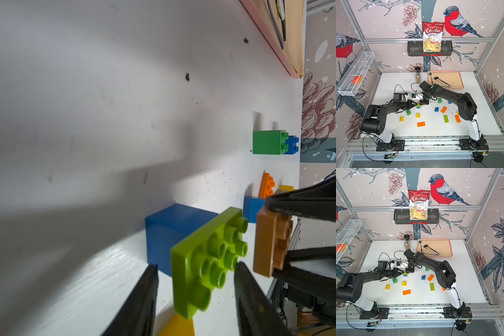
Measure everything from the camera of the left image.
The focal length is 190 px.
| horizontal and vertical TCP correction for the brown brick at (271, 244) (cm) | 4 to the right; 0 up |
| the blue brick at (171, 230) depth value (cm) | 11 |
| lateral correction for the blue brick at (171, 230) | left |
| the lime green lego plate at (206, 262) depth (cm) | 9 |
